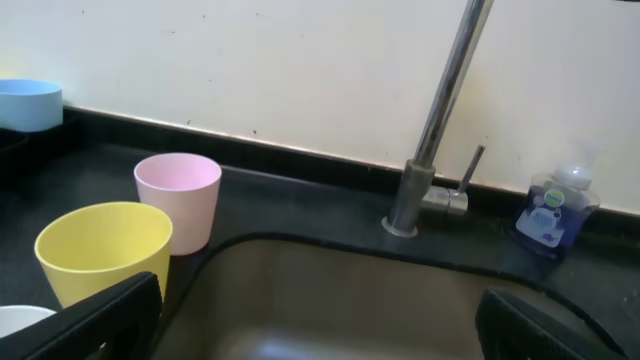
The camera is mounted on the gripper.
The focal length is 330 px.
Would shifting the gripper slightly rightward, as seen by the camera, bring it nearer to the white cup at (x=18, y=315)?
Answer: no
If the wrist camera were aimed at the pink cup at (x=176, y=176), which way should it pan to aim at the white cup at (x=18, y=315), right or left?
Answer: left
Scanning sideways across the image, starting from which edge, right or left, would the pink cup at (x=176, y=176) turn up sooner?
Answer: left
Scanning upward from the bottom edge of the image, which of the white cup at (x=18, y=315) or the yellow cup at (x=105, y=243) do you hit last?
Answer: the yellow cup
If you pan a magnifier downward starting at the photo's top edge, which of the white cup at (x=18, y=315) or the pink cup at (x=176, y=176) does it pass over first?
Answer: the pink cup
